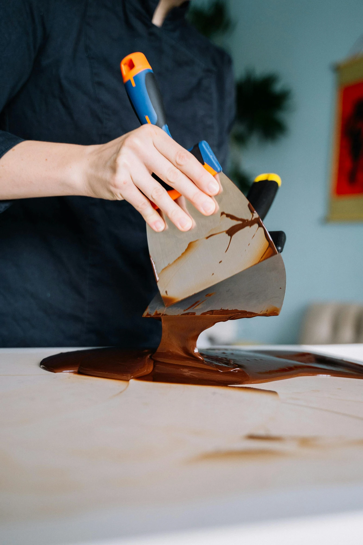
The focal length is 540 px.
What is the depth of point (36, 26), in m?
0.609
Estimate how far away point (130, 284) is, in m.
0.699
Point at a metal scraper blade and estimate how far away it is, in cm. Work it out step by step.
Pixel: (233, 295)
Opposite edges: (143, 315), (285, 282)
Size in pixels = sqrt((285 - 143)^2 + (315 - 282)^2) = 146 px
Real size: about 14.5 cm
Depth = focal length * real size / size in pixels = 540 * 14.5 / 146 = 53.6 cm
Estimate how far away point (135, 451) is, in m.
0.358
